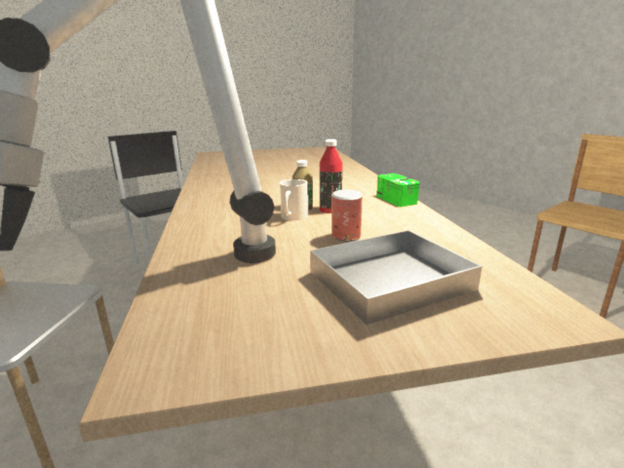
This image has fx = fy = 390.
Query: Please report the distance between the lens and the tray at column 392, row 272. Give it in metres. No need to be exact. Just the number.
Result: 0.78
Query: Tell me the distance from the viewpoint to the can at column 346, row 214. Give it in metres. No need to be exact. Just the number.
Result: 0.91
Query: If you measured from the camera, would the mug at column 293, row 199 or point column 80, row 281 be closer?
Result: mug at column 293, row 199
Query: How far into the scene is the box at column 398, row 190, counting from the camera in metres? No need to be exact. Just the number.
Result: 1.17
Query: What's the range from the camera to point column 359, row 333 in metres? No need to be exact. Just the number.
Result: 0.60
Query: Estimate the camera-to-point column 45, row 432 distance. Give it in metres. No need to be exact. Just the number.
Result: 1.38
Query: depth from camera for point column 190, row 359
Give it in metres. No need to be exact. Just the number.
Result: 0.55
